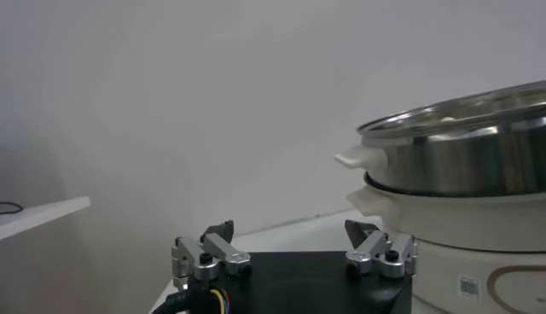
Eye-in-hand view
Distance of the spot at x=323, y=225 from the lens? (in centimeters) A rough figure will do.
65 cm

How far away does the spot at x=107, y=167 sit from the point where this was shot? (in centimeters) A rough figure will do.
68 cm

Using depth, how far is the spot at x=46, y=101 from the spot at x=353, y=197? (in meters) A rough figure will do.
0.73 m

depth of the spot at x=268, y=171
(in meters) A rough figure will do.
0.69 m

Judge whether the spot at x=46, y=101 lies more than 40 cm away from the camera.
yes

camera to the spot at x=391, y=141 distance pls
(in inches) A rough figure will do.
12 in

